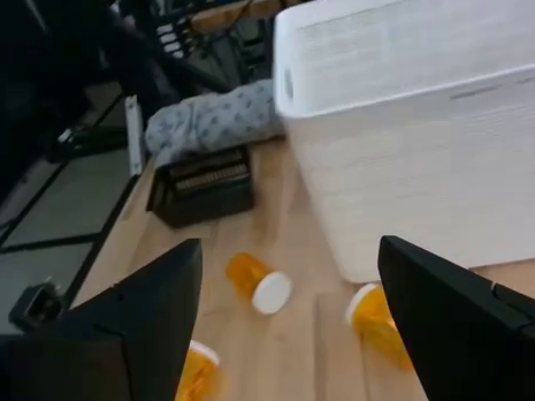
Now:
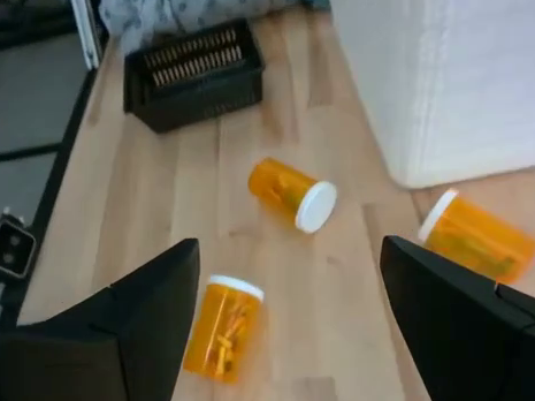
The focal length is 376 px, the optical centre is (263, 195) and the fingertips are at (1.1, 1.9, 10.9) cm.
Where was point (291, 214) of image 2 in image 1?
[250, 298]
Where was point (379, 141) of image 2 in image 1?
[329, 243]
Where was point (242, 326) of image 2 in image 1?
[200, 385]
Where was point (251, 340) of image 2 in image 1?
[206, 399]
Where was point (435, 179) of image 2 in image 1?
[369, 276]
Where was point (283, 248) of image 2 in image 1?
[245, 326]
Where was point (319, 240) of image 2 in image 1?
[274, 321]
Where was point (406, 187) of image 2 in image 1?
[349, 281]
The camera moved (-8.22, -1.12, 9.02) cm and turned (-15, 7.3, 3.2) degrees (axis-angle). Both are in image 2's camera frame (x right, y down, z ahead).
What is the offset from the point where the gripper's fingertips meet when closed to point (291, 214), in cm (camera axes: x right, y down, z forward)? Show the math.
Match in image 1: (250, 298)
Lens distortion: small
Corrected for the turn = (250, 298) rotated by (15, -7.3, -3.2) degrees = (206, 199)
Disparity in x = 206 - 291 = -85 px
Pixels from centre = 206 - 263 = -57 px
Depth = (focal length × move right - pixels from centre × move ahead) / disparity = (376 × (-8.22) - (-57) × 9.02) / (-85) = (-3090.72 - (-514.14)) / (-85) = -2576.58 / (-85) = 30.3 cm
Right of the camera = (x - centre x) × depth / focal length = (291 - 263) × 30.3 / 376 = 2.3 cm
Down from the camera = (y - centre y) × depth / focal length = (214 - 195) × 30.3 / 376 = 1.5 cm
Offset = (right, down, depth) - fingertips = (2.3, 1.5, 30.3) - (1.1, 1.9, 10.9) = (1.2, -0.4, 19.4) cm
If I closed now, would that point be between the fingertips? no
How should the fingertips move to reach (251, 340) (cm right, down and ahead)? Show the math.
Match in image 1: (206, 399)
Lens distortion: small
Corrected for the turn = (206, 399) rotated by (15, -7.3, -3.2) degrees = (172, 292)
Disparity in x = 172 - 251 = -79 px
Pixels from centre = 172 - 263 = -91 px
Depth = (focal length × move right - pixels from centre × move ahead) / disparity = (376 × (-8.22) - (-91) × 9.02) / (-79) = (-3090.72 - (-820.82)) / (-79) = -2269.9 / (-79) = 28.7 cm
Right of the camera = (x - centre x) × depth / focal length = (251 - 263) × 28.7 / 376 = -0.9 cm
Down from the camera = (y - centre y) × depth / focal length = (340 - 195) × 28.7 / 376 = 11.1 cm
Offset = (right, down, depth) - fingertips = (-0.9, 11.1, 28.7) - (1.1, 1.9, 10.9) = (-2.0, 9.2, 17.8) cm
If I closed now, would that point be between the fingertips? no
